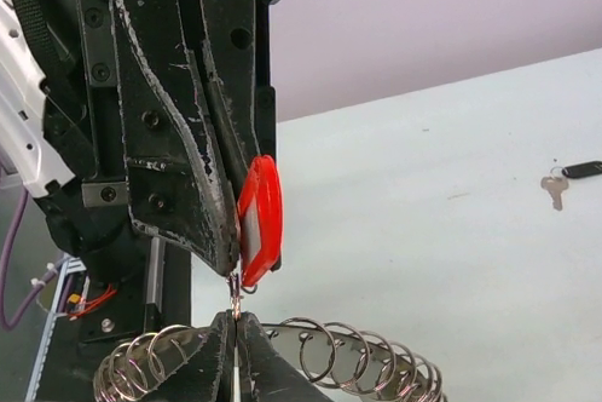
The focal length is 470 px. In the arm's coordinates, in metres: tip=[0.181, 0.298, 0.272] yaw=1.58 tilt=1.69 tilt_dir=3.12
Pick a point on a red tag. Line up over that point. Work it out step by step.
Red tag: at (261, 211)
Spot straight below the gripper: (237, 321)
Offset right in the image ≈ 0.016 m
Offset up in the image ≈ -0.018 m (measured parallel to the ground, though from here the point appears above the landing spot)
Image right, in the arm's axes = (cos(yaw), sin(yaw)) = (cos(1.58), sin(1.58)) = (-0.009, 1.000)
Image up, in the arm's axes = (-sin(yaw), cos(yaw)) = (-1.000, -0.009)
Move = offset right × image right + offset up × image up = 0.016 × (-0.009, 1.000) + (-0.018) × (-1.000, -0.009) = (0.018, 0.016) m
Goal = tip + move = (0.181, 0.298) + (0.018, 0.016) = (0.199, 0.314) m
Length of the move = √(0.018² + 0.016²) = 0.024 m
Lined up already (within 0.02 m)? 0.024 ≥ 0.02, so no
